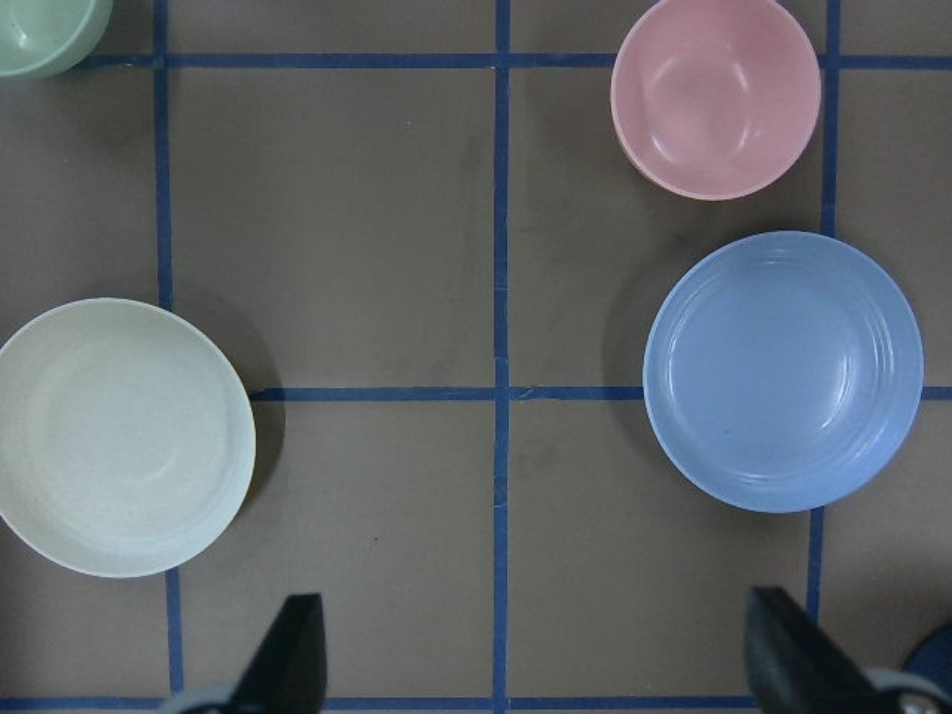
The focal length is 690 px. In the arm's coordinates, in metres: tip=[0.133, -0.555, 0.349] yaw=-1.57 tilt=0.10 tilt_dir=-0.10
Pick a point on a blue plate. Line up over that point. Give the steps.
Blue plate: pixel (784, 371)
Where the gripper would land: (493, 428)
Error right in the image ~ 0.216 m
Error up in the image ~ 0.038 m
Image right, in the arm's axes = (cos(yaw), sin(yaw)) = (cos(-1.57), sin(-1.57)) = (0.001, -1.000)
Image up, in the arm's axes = (-sin(yaw), cos(yaw)) = (1.000, 0.001)
Move = error right * image right + error up * image up = 0.216 * (0.001, -1.000) + 0.038 * (1.000, 0.001) = (0.038, -0.216) m
Goal = tip + move = (0.133, -0.555) + (0.038, -0.216) = (0.171, -0.771) m
Distance to move = sqrt(0.038**2 + (-0.216)**2) = 0.219 m
Lined up before moving (within 0.02 m)? 0.219 >= 0.02, so no
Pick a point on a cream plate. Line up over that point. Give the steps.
Cream plate: pixel (124, 435)
Where the gripper would land: (493, 428)
Error right in the image ~ -0.271 m
Error up in the image ~ 0.003 m
Image right, in the arm's axes = (cos(yaw), sin(yaw)) = (cos(-1.57), sin(-1.57)) = (0.001, -1.000)
Image up, in the arm's axes = (-sin(yaw), cos(yaw)) = (1.000, 0.001)
Move = error right * image right + error up * image up = -0.271 * (0.001, -1.000) + 0.003 * (1.000, 0.001) = (0.003, 0.271) m
Goal = tip + move = (0.133, -0.555) + (0.003, 0.271) = (0.136, -0.284) m
Distance to move = sqrt(0.003**2 + 0.271**2) = 0.271 m
Lined up before moving (within 0.02 m)? 0.271 >= 0.02, so no
